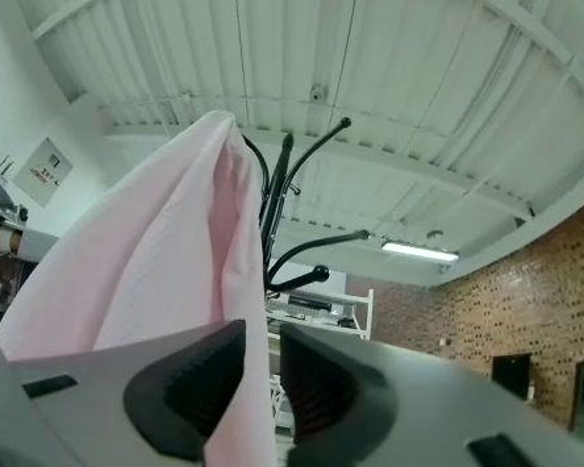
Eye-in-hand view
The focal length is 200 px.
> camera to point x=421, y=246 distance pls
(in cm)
234.3 cm.
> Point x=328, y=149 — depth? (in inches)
66.8 in.
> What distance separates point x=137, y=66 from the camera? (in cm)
112.6 cm.
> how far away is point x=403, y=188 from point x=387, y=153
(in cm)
57.0 cm.
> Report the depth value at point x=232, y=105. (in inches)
60.2 in.
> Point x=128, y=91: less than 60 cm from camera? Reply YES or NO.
NO.
